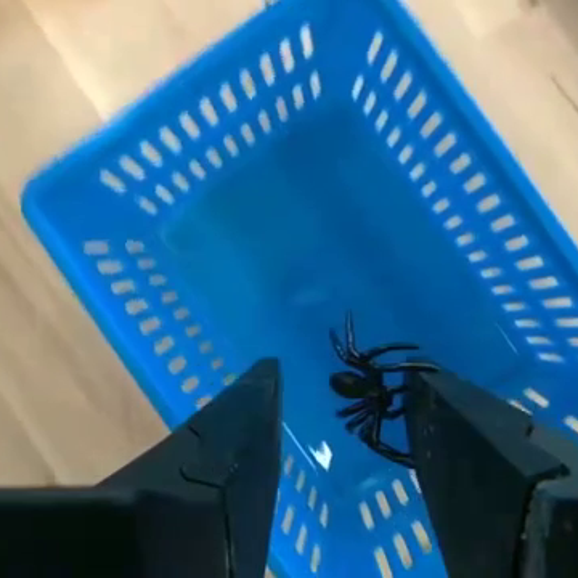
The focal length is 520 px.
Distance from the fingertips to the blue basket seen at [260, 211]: 9.9 cm.
